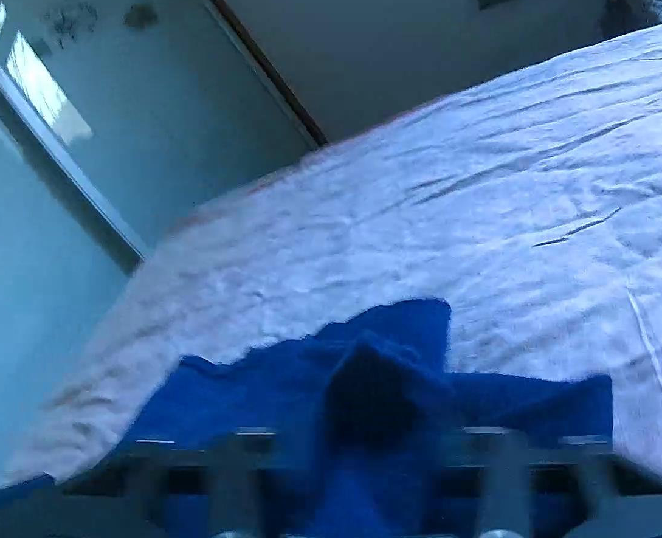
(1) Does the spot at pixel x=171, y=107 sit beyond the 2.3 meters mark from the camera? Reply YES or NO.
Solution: NO
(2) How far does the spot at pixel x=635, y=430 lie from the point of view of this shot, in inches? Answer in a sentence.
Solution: From the viewpoint of this photo, the spot at pixel x=635, y=430 is 4.6 inches away.
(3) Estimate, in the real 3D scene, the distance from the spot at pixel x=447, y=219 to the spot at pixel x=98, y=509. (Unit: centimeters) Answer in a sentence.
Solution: Measured point to point, the spot at pixel x=447, y=219 and the spot at pixel x=98, y=509 are 27.1 centimeters apart.
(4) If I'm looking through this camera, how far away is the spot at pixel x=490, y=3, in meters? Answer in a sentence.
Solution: The camera is separated from the spot at pixel x=490, y=3 by 1.066 meters.
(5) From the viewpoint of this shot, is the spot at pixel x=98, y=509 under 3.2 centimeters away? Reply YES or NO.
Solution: NO
